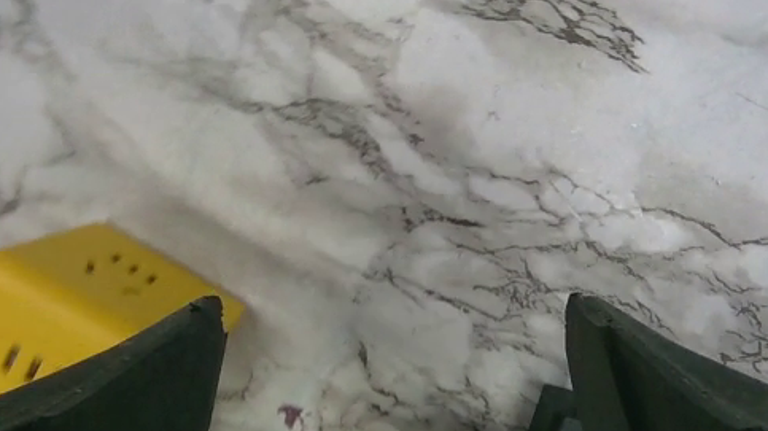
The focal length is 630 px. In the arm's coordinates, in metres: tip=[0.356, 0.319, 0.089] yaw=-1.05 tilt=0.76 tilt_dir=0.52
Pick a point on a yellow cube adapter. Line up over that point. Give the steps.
Yellow cube adapter: pixel (53, 301)
Where the gripper would land: (407, 265)
Offset right in the picture ~ -0.089 m
Offset up in the picture ~ 0.002 m
Picture right, in the arm's axes = (cos(yaw), sin(yaw)) = (cos(-1.05), sin(-1.05)) = (0.498, -0.867)
Picture up, in the arm's axes = (-sin(yaw), cos(yaw)) = (0.867, 0.498)
Move = offset right * picture right + offset up * picture up = -0.089 * (0.498, -0.867) + 0.002 * (0.867, 0.498) = (-0.043, 0.078) m
New position = tip + move = (0.356, 0.319) + (-0.043, 0.078) = (0.313, 0.397) m
Length of the move = sqrt((-0.043)**2 + 0.078**2) = 0.089 m
Lined up before moving (within 0.02 m)? 0.089 >= 0.02, so no
